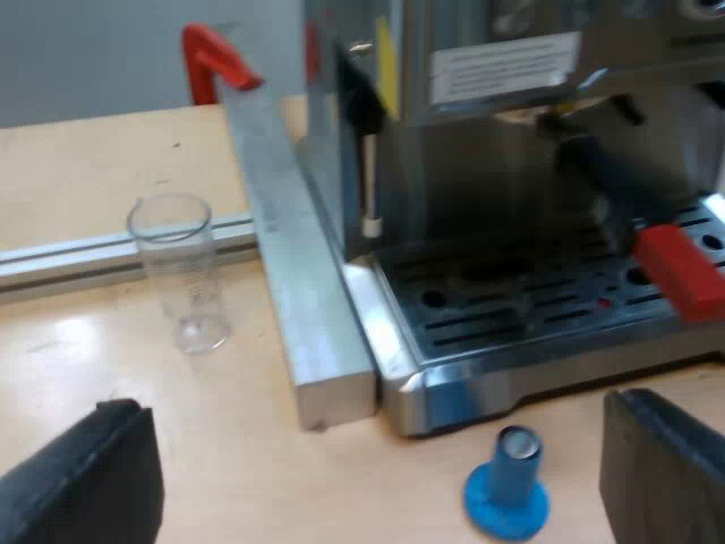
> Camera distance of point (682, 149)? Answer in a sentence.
Looking through the camera, point (682, 149) is about 20.7 inches away.
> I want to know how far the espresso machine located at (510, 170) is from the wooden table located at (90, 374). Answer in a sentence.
The straight-line distance between the espresso machine located at (510, 170) and the wooden table located at (90, 374) is 13.1 inches.
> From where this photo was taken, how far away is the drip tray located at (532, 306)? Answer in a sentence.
Relative to the camera, the drip tray located at (532, 306) sits at a depth of 18.4 inches.
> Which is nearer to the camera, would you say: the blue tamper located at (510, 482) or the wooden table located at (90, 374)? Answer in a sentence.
Of the blue tamper located at (510, 482) and the wooden table located at (90, 374), the shallower in depth is the blue tamper.
